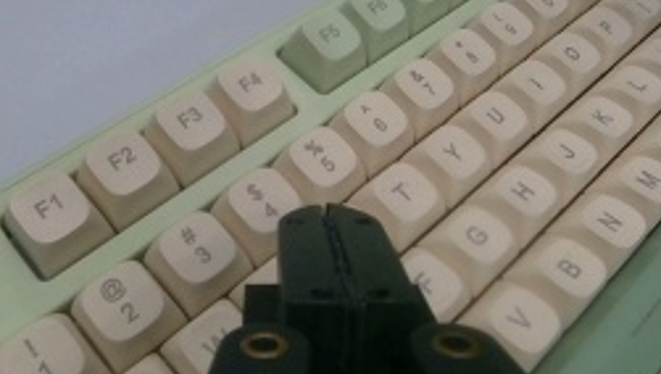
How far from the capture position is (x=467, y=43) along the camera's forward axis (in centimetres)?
16.9

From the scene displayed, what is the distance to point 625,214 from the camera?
0.483ft

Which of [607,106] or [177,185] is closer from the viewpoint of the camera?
[177,185]

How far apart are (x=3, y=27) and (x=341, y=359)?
0.623 ft

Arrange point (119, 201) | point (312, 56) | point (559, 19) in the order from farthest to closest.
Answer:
point (559, 19), point (312, 56), point (119, 201)

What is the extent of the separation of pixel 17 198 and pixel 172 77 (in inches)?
3.53

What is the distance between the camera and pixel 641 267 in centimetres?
14.2

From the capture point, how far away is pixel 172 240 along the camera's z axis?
0.12 metres

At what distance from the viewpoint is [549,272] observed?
13.4 centimetres

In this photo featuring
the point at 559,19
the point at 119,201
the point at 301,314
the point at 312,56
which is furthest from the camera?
the point at 559,19

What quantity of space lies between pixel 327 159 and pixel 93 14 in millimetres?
125

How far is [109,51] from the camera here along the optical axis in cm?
19.8

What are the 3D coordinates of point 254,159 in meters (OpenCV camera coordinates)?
(-0.019, -0.007, 0.142)

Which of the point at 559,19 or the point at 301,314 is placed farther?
the point at 559,19

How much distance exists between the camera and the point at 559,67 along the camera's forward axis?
6.83 inches

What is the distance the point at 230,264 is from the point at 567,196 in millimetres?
88

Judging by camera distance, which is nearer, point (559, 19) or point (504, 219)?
point (504, 219)

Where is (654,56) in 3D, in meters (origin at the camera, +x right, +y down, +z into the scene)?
(0.095, -0.038, 0.183)

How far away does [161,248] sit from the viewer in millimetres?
117

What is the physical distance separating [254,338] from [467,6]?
5.83 inches

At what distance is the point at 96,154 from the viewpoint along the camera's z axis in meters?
0.12

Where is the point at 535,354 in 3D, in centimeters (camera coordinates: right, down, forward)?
(4.2, 3.5, 12.3)

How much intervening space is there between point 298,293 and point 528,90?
0.373ft
